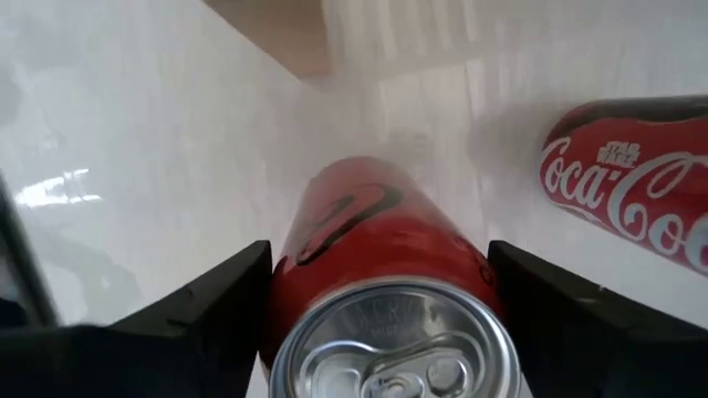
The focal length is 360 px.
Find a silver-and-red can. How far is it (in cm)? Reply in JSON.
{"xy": [387, 330], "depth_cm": 7.6}
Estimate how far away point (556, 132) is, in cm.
19.3
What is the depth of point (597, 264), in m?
0.219
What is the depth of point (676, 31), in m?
0.192
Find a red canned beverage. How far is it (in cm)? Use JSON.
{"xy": [625, 148], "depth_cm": 14.1}
